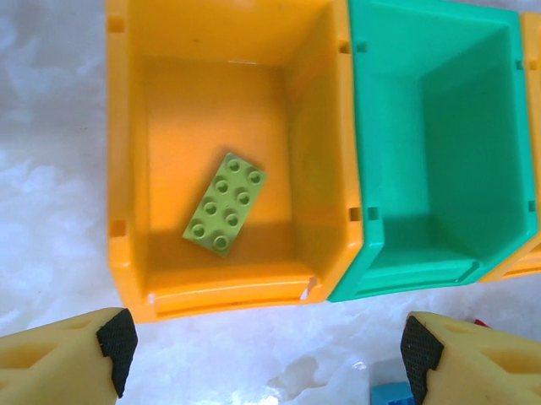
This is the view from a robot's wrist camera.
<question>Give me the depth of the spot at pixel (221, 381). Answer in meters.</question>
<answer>0.227 m.</answer>
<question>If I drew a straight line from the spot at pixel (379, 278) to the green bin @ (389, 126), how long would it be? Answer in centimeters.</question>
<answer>12.6 cm.</answer>
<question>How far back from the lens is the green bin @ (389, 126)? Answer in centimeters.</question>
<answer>26.8 cm.</answer>
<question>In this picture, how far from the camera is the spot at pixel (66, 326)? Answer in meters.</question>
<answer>0.078 m.</answer>
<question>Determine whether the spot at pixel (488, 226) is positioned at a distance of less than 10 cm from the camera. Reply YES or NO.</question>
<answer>NO.</answer>
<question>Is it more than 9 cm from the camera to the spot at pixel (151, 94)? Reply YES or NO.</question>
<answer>YES.</answer>
